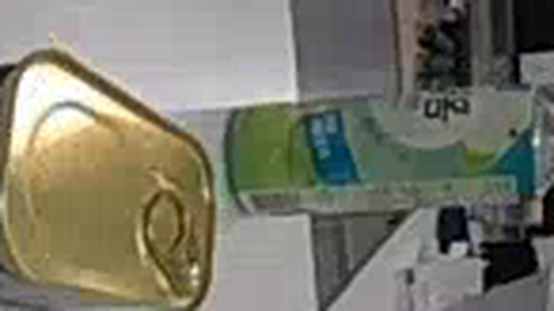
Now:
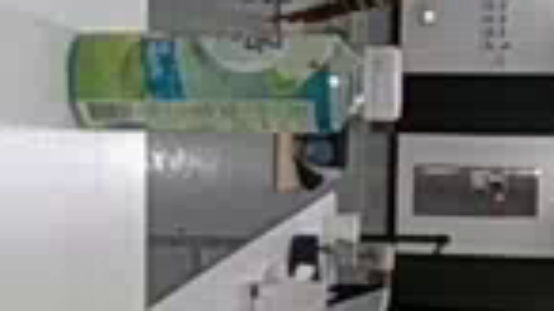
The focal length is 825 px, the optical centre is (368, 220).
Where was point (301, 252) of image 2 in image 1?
[451, 226]
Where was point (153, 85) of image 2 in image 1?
[323, 169]
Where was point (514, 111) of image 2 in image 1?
out of view
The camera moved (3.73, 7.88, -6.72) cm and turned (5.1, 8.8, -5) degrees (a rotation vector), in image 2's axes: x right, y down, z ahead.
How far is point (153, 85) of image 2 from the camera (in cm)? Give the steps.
In image 1: (323, 169)
Lens distortion: small
Without the rotation = (323, 169) rotated by (-5.1, -8.8, 5) degrees = (196, 233)
Shift in y = 233 - 85 = 148 px
Pixels from centre = 233 - 220 = 13 px
Depth = (focal length * move down - pixels from centre * move ahead) / shift = (825 * 7.88 - 13 * (-6.72)) / 148 = (6501 - (-87.36)) / 148 = 6588.36 / 148 = 44.5 cm
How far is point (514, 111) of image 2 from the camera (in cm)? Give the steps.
In image 1: out of view, so can't triangulate
Estimated depth: about 1119.6 cm
